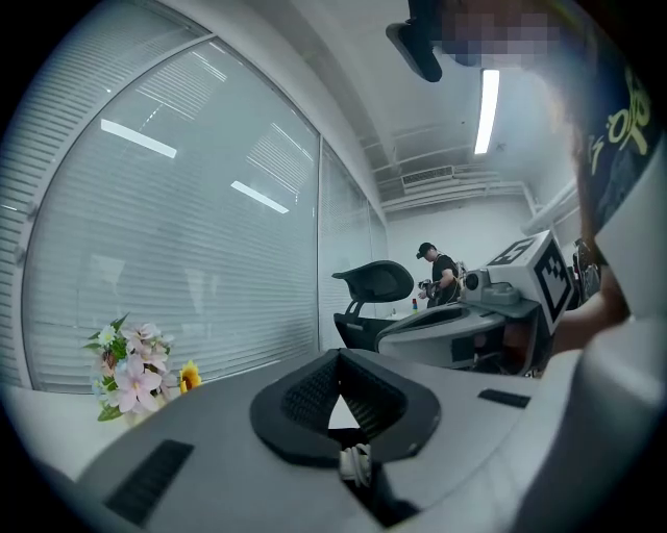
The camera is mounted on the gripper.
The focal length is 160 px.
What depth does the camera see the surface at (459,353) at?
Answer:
8.1 centimetres
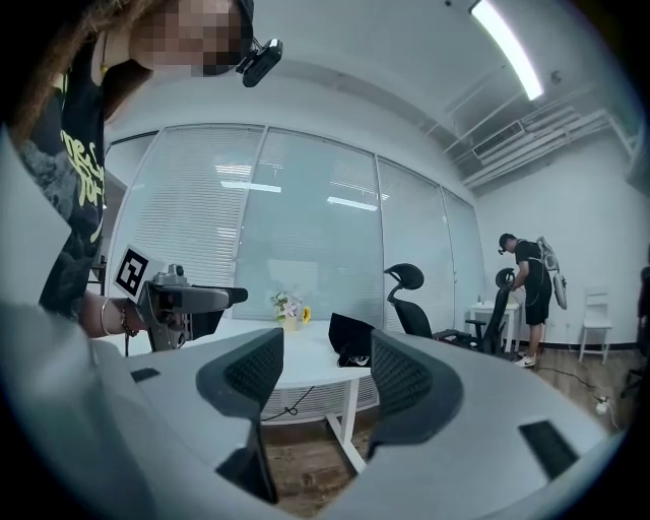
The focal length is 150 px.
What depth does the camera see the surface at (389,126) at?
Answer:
164.7 centimetres
